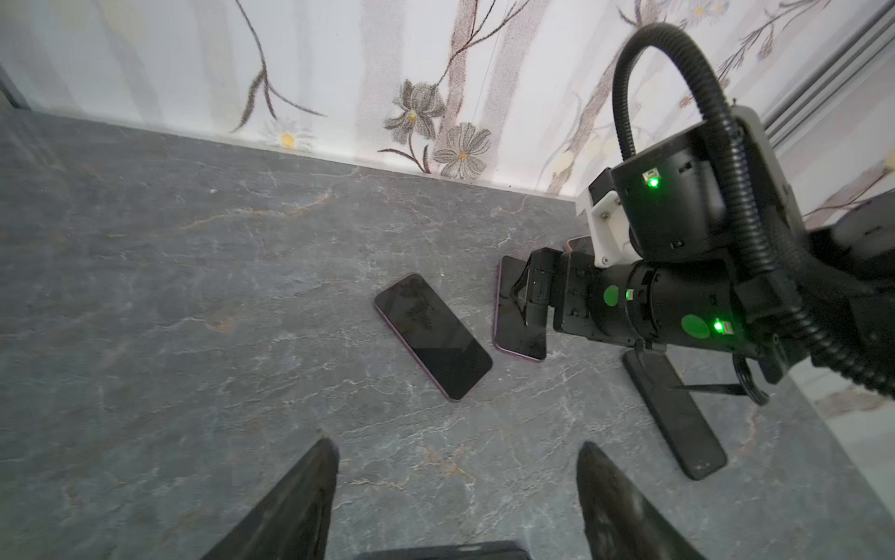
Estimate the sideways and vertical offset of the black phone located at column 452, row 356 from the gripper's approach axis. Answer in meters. left: 0.003m; down: 0.144m
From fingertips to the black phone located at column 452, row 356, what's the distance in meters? about 0.257m
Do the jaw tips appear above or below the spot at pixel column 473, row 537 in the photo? above
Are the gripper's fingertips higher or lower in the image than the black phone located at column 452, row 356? lower
